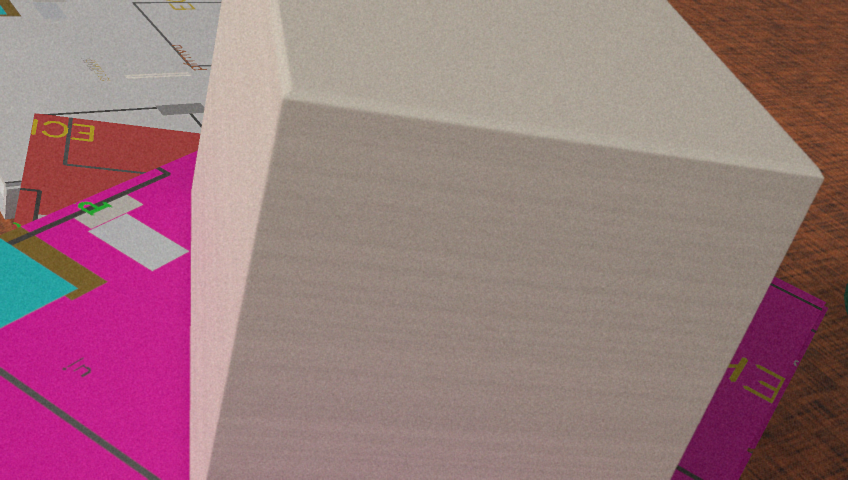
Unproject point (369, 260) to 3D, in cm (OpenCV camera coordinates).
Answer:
(-0.6, 0.2, 11.5)

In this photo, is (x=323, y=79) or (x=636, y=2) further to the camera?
(x=636, y=2)

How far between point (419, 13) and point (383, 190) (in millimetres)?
28

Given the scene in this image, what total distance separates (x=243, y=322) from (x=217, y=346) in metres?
0.018

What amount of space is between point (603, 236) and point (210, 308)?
0.057 metres

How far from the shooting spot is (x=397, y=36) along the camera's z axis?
12.1 centimetres

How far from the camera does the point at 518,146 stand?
11.0 centimetres

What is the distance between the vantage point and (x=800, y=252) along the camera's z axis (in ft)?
1.156

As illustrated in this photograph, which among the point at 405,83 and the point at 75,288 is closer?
the point at 405,83

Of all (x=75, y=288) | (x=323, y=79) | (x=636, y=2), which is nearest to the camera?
(x=323, y=79)

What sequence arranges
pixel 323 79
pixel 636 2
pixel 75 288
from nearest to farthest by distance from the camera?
pixel 323 79
pixel 636 2
pixel 75 288

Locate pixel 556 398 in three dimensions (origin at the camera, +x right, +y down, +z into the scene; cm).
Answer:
(1.6, 1.9, 13.2)

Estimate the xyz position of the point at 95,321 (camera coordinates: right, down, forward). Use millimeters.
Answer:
(-52, 13, 172)

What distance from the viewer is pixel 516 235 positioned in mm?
117

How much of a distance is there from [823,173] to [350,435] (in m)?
0.328

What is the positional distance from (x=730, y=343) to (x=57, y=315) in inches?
4.03

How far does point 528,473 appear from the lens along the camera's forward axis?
0.454 feet

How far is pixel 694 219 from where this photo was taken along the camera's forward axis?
0.392ft

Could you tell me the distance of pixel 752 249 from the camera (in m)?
0.123

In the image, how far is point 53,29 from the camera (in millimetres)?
331

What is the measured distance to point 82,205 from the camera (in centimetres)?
19.8

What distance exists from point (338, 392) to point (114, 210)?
9.0 centimetres
